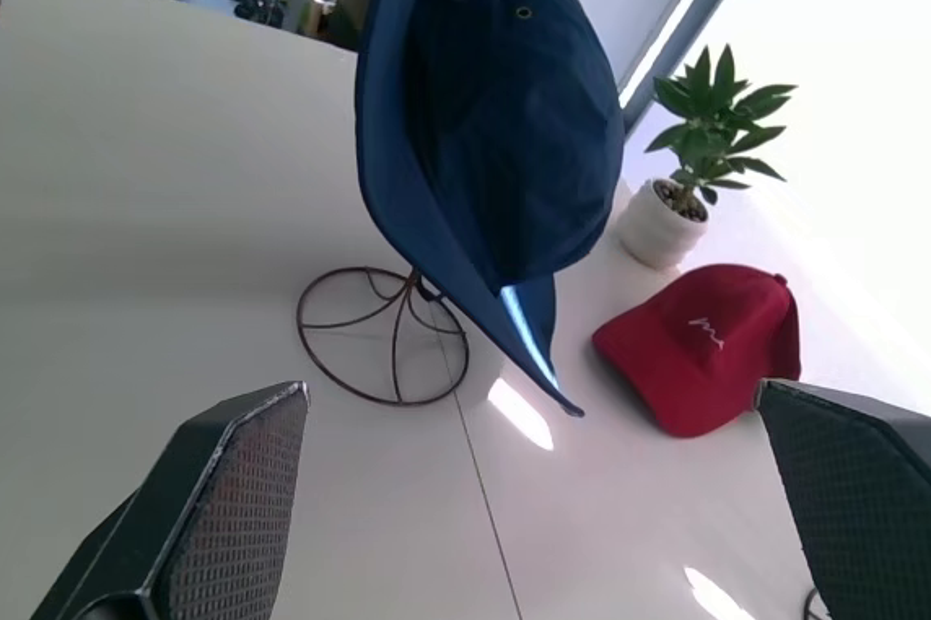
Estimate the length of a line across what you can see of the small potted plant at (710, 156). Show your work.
Physical size ~ 22.9 cm
Edges: (681, 258), (735, 74)
Apparent size = sqrt((735 - 681)**2 + (258 - 74)**2) = 192 px
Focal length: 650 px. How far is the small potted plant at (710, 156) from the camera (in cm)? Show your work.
Distance from the camera = focal length * physical size / apparent size = 650 * 22.9 / 192 = 77.5 cm
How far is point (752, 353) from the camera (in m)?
0.706
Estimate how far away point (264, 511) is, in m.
0.084
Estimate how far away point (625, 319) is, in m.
0.731
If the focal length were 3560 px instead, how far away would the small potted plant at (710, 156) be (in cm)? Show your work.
Distance from the camera = focal length * physical size / apparent size = 3560 * 22.9 / 192 = 424.6 cm
